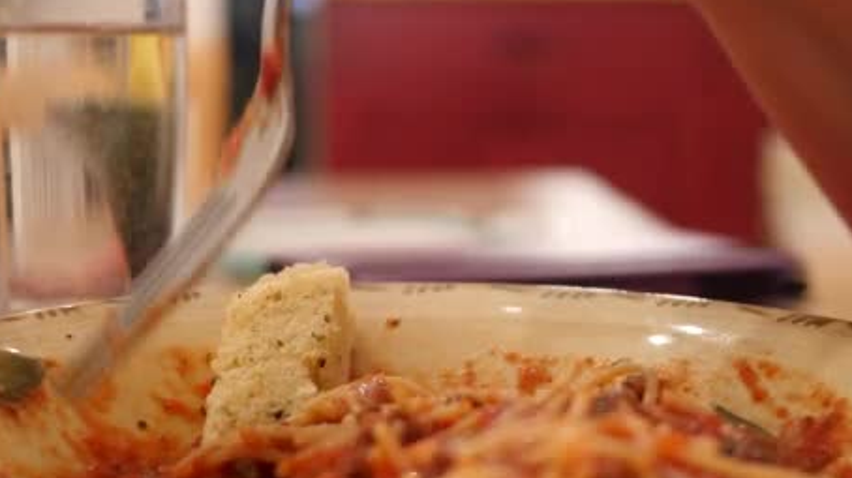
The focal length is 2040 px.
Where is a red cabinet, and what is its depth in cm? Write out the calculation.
Pixel: (543, 92)
Edges: (325, 51), (760, 134)
Size in pixels = √((760 − 325)² + (134 − 51)²) = 443 px
Actual size ≈ 90.0 cm
Distance = focal length × actual size ÷ size in pixels = 2040 × 90.0 ÷ 443 = 414.4 cm
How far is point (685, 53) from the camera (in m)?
4.116
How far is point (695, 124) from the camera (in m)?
4.086
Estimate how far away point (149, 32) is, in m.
1.348
